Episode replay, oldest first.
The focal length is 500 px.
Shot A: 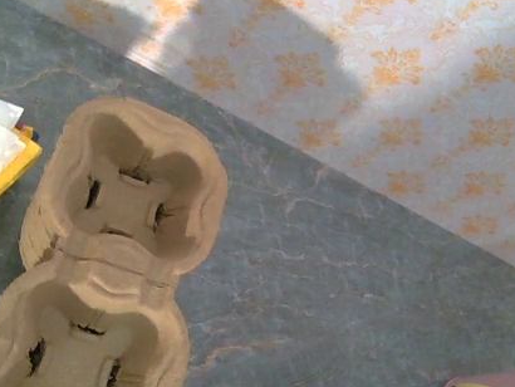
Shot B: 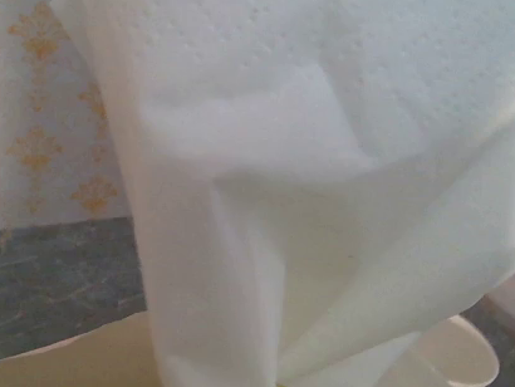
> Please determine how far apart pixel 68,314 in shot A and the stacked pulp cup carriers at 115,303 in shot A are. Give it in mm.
Measured in 3D, the distance from pixel 68,314 in shot A to the stacked pulp cup carriers at 115,303 in shot A is 36 mm.
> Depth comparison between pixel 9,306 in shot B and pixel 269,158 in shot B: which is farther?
For pixel 9,306 in shot B versus pixel 269,158 in shot B, the deeper object is pixel 9,306 in shot B.
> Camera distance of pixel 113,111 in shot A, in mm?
The estimated depth of pixel 113,111 in shot A from the camera is 307 mm.
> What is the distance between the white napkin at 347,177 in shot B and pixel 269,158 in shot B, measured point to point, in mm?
Measured point to point, the white napkin at 347,177 in shot B and pixel 269,158 in shot B are 11 mm apart.
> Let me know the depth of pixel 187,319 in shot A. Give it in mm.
The camera is separated from pixel 187,319 in shot A by 443 mm.
